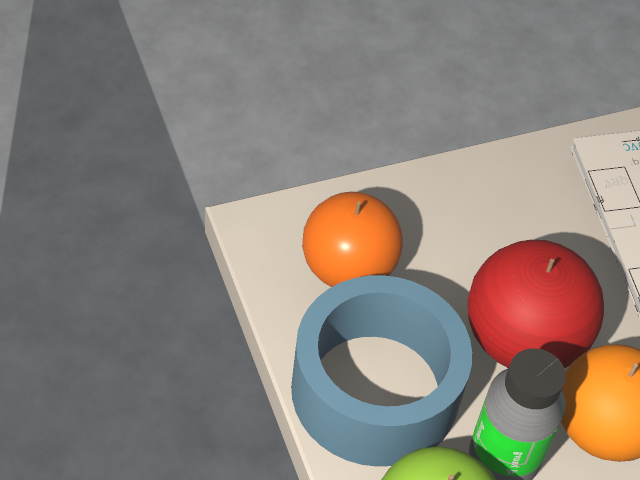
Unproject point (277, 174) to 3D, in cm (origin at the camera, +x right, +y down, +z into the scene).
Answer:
(-6.1, -9.3, 193.1)

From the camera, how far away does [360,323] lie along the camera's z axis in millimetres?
817

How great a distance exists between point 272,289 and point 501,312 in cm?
15.1

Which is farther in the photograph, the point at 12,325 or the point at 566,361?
the point at 12,325

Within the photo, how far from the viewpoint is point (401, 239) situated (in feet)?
2.718

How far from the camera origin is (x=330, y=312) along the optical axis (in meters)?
0.782

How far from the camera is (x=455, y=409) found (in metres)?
0.772

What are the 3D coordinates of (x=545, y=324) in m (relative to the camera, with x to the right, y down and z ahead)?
(0.128, 0.048, 0.770)

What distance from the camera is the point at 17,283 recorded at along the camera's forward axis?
1.787m

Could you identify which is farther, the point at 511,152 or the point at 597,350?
the point at 511,152

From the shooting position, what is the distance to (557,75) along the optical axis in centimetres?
209.0

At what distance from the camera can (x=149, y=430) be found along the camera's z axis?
1.673m

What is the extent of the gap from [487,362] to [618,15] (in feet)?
4.829

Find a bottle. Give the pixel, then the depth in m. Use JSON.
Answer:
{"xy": [520, 416], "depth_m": 0.721}

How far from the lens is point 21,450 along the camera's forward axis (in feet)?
5.391

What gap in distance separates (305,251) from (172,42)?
1.298m

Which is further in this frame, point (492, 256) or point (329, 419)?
point (492, 256)

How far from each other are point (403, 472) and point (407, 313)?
12.0 centimetres
